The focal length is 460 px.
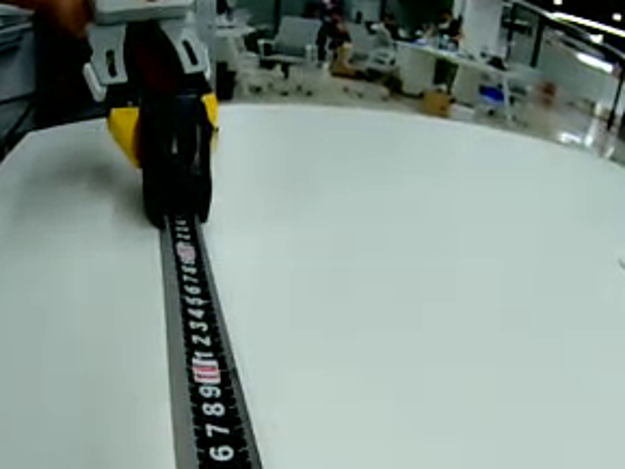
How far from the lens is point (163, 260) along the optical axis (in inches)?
10.26

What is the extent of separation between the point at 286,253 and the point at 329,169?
0.553 feet

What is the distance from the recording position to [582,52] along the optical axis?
475.2 centimetres

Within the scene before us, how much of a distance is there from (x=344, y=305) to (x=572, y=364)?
0.128 meters

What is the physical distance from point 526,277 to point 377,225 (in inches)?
4.36

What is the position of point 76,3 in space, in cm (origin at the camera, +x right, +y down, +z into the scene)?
(-18.8, -22.0, 32.9)

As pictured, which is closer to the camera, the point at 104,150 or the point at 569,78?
the point at 104,150

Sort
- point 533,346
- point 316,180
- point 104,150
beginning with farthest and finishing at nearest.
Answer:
point 104,150 > point 316,180 > point 533,346

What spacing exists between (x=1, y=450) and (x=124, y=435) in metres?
0.051

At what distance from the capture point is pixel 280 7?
5305mm

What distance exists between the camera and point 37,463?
0.127m

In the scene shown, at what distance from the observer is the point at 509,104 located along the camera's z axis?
4.606 metres

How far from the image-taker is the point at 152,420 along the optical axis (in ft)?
0.515

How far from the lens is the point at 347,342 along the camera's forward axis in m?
0.209

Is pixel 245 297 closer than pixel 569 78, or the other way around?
pixel 245 297

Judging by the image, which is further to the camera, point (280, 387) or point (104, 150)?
point (104, 150)

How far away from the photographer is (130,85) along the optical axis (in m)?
0.344

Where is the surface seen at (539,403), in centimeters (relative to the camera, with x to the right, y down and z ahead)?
(10.7, 7.0, 18.3)

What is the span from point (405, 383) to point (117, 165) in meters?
0.355

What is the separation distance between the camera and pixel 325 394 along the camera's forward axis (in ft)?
0.583

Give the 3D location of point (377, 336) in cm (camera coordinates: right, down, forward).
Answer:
(3.2, 4.8, 21.6)

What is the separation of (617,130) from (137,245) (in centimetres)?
601.4

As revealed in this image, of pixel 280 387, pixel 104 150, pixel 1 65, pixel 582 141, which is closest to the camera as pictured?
pixel 280 387
